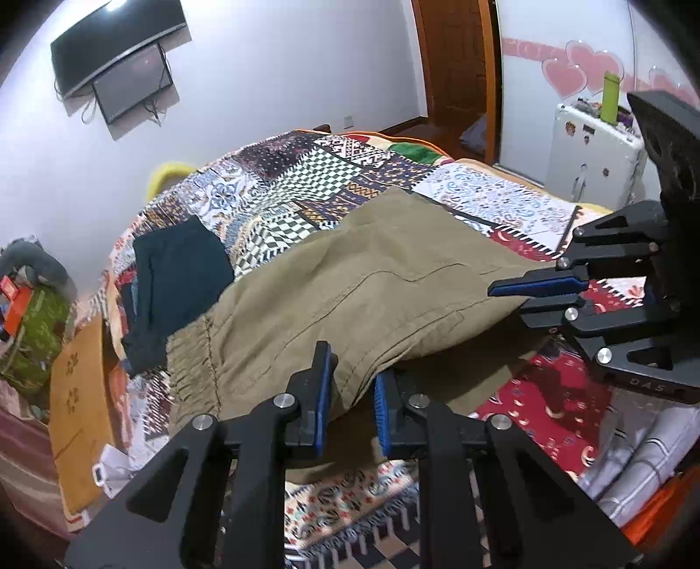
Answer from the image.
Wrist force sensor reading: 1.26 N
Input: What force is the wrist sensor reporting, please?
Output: 1.26 N
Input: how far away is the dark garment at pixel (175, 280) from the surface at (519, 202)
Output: The distance is about 0.597 meters.
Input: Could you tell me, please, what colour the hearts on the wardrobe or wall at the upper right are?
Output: The hearts are pink.
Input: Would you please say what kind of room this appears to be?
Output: A bedroom
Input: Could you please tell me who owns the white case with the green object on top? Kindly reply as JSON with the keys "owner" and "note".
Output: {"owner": null, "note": "The photo can't show who owns the case."}
